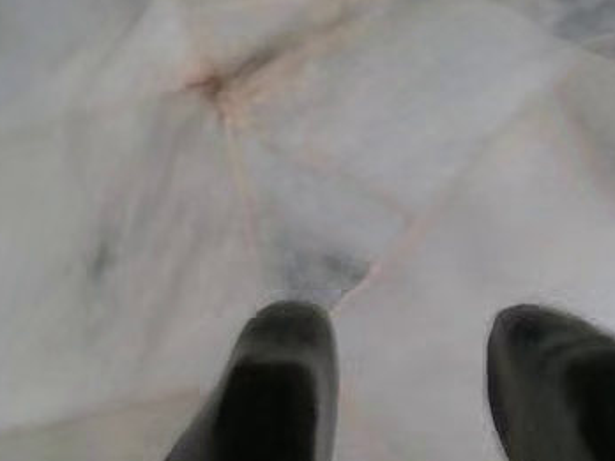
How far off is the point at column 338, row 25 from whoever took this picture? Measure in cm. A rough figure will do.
78 cm
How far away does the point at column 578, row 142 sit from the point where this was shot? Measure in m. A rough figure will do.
0.69 m
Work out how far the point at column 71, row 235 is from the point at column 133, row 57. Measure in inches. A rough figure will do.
9 in
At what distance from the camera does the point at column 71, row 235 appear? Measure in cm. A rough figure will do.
77 cm
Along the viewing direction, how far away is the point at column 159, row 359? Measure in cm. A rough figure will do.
70 cm
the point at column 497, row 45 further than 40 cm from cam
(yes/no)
Yes
